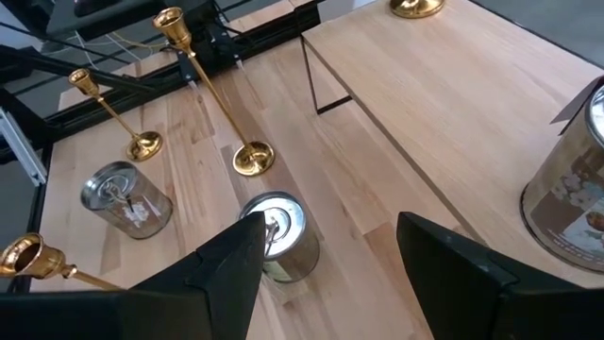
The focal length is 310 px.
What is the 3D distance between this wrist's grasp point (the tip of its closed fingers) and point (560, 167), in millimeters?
142

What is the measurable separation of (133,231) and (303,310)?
0.257 m

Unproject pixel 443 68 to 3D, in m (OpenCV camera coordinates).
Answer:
(0.138, -0.107, 0.314)

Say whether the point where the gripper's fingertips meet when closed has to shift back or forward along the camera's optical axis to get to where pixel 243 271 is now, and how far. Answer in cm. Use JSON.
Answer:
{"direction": "back", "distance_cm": 3.1}

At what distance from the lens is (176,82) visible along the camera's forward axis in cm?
63.4

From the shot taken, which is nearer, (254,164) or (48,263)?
(48,263)

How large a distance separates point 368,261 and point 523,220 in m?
0.186

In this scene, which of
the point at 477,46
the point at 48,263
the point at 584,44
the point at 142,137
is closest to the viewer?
the point at 48,263

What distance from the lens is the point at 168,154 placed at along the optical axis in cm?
53.6

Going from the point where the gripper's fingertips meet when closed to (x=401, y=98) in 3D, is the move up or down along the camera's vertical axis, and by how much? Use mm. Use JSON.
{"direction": "up", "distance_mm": 91}

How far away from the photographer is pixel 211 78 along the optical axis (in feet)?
2.110

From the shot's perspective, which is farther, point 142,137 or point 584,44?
point 584,44

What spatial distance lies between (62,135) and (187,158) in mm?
317

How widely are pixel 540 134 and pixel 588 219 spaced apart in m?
0.114

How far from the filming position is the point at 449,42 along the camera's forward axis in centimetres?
33.6

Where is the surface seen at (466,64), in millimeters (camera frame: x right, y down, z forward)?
(162, -110, 311)

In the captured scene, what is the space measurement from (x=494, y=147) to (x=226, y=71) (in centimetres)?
55.3

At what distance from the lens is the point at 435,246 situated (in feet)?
0.263

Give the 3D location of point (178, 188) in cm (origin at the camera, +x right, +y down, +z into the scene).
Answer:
(-20.7, 2.6, 48.5)

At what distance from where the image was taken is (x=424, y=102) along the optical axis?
0.292m

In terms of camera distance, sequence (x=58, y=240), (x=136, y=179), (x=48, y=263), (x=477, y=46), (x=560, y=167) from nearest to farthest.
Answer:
(x=560, y=167), (x=48, y=263), (x=477, y=46), (x=136, y=179), (x=58, y=240)

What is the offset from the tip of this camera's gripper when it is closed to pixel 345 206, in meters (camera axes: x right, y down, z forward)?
(0.039, 0.028, 0.302)

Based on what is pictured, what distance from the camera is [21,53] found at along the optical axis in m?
0.500

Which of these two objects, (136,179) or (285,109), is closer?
(136,179)

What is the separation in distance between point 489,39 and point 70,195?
26.19 inches

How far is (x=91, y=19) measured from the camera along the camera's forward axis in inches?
31.81

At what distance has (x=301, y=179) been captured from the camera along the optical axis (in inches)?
17.69
